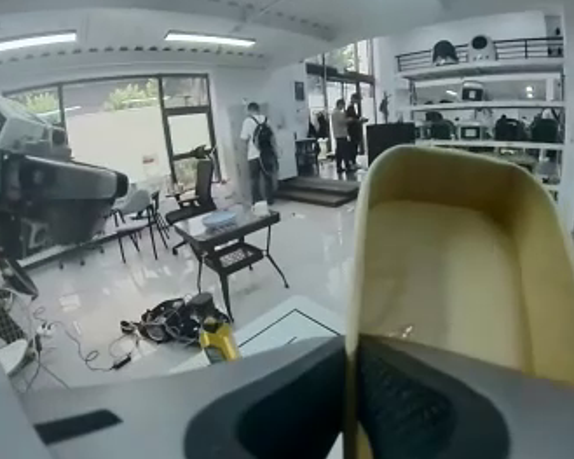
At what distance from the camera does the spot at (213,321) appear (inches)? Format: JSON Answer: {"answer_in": 16.7}
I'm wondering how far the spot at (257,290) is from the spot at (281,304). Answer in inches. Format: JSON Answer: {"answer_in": 65.5}
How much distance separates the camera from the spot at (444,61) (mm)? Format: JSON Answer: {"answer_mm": 2282}
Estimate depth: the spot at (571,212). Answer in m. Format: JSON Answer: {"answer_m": 1.772}
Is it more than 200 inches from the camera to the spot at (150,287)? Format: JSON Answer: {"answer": false}
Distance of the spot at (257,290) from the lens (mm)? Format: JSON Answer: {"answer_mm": 2312}
